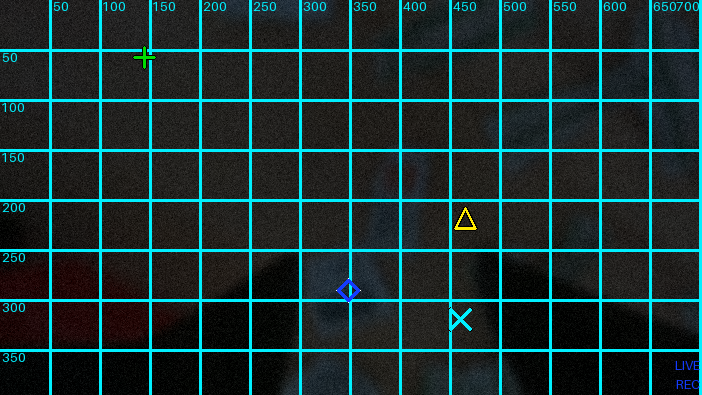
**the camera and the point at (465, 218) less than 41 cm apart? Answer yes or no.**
Yes.

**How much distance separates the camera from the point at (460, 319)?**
Roughly 22.5 cm.

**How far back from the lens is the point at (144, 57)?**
Roughly 17.9 cm.

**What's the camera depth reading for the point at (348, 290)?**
Roughly 21.8 cm.

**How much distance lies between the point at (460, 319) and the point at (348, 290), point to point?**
Roughly 7.4 cm.

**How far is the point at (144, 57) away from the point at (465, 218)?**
Roughly 19.2 cm.

